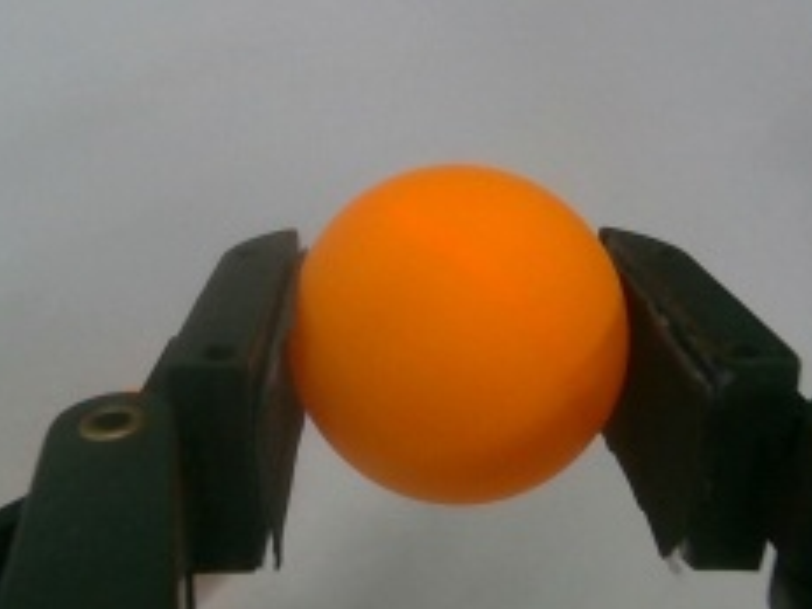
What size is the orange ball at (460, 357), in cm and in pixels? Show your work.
Real size ≈ 3.4 cm
Opposite edges: (460, 166), (460, 502)
Size in the image = 502 - 166 = 336 px
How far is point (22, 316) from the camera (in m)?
0.200
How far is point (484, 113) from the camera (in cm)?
28.9
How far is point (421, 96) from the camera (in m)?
0.286
